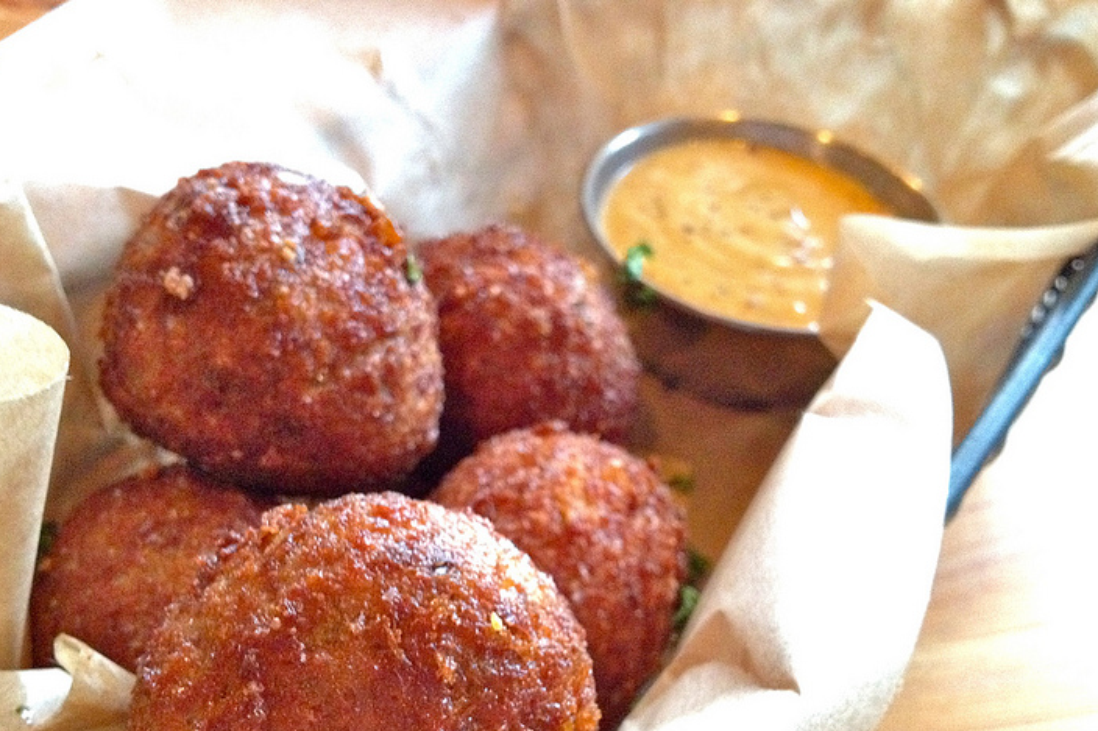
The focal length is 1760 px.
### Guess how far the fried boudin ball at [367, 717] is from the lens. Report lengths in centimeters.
Approx. 18.9cm.

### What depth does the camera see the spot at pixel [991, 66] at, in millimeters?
Approx. 306mm.

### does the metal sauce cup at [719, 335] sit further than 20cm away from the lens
Yes.

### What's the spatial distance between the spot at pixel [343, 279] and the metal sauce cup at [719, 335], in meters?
Approx. 0.076m.

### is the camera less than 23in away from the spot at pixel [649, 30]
Yes.

